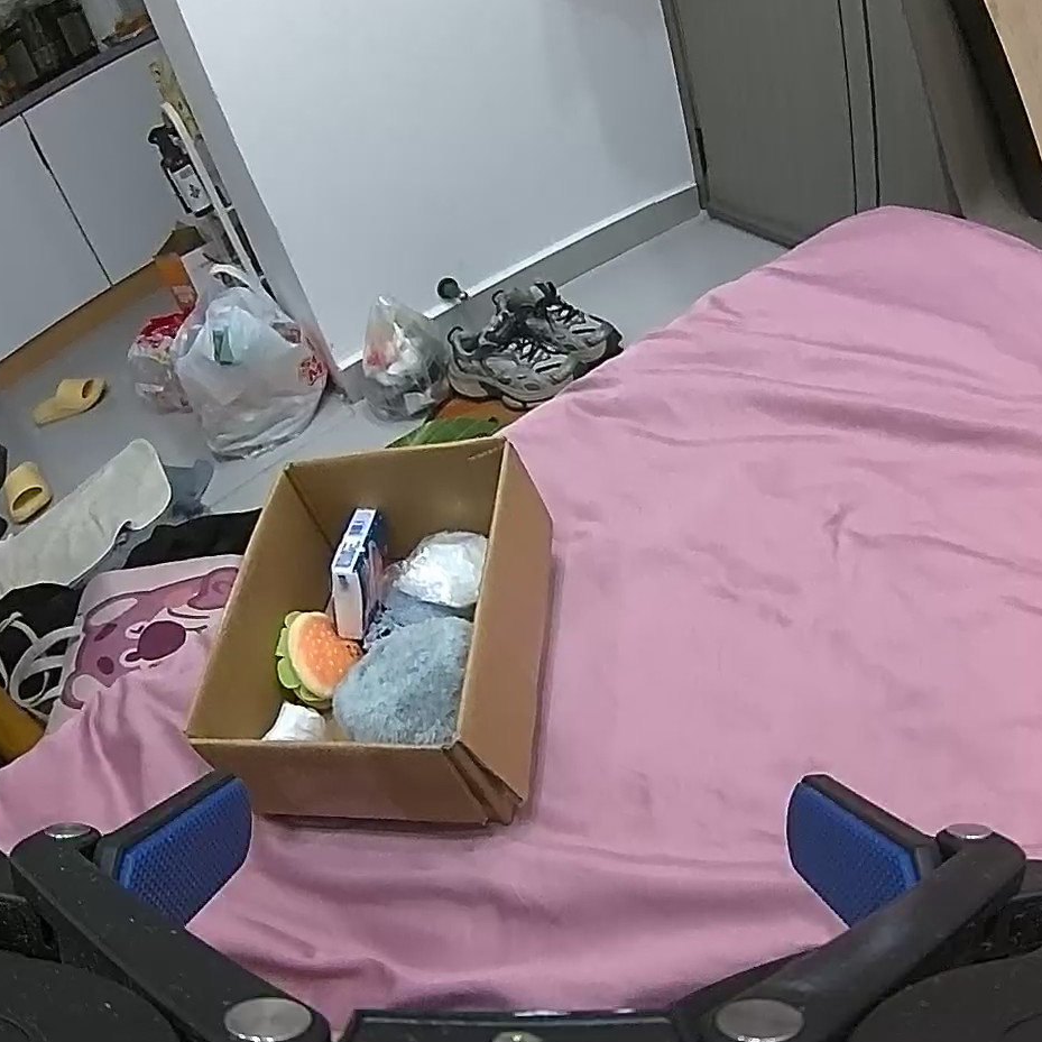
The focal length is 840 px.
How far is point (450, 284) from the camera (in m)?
1.498
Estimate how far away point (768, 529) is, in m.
0.487
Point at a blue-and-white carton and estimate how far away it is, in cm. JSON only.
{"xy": [357, 563], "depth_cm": 47.4}
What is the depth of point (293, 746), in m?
0.375
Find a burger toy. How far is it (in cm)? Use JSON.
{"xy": [320, 654], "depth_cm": 47.1}
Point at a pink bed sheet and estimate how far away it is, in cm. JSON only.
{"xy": [941, 534], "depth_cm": 44.3}
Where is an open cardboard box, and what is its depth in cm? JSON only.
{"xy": [368, 786], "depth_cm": 38.9}
